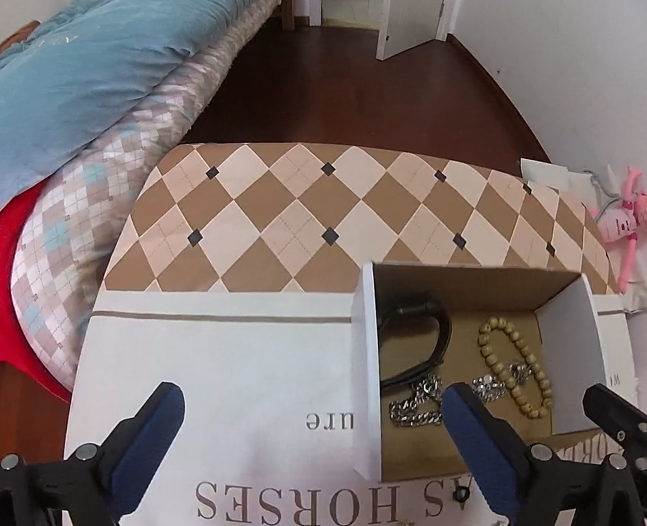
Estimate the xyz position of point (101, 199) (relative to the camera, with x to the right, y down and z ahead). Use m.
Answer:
(-0.254, -0.080, 0.296)

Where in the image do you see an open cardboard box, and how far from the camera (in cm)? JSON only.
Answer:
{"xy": [368, 355], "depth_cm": 15.5}

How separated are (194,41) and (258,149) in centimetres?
28.2

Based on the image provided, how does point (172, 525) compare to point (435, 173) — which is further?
point (435, 173)

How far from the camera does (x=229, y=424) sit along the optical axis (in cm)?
19.6

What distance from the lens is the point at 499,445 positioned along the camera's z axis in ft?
0.223

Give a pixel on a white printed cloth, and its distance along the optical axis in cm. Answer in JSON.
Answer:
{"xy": [232, 381], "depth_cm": 21.2}

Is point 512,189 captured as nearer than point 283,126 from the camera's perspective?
Yes

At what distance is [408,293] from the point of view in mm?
209

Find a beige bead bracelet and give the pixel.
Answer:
[516, 360]

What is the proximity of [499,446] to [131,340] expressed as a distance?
26.0 cm

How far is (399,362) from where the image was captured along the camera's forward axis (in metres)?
0.222

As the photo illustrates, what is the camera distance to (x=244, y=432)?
194 mm

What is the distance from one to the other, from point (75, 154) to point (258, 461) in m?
0.398

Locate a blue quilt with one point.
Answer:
(51,76)

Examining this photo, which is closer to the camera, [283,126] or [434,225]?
[434,225]

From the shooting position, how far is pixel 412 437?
19.5cm

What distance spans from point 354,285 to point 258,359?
0.314 ft

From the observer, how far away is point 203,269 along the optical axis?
25.8cm

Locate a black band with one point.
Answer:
(417, 340)

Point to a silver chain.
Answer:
[417, 407]

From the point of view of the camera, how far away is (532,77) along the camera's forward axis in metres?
0.973

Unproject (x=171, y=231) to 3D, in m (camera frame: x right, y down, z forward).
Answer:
(-0.144, -0.032, 0.277)
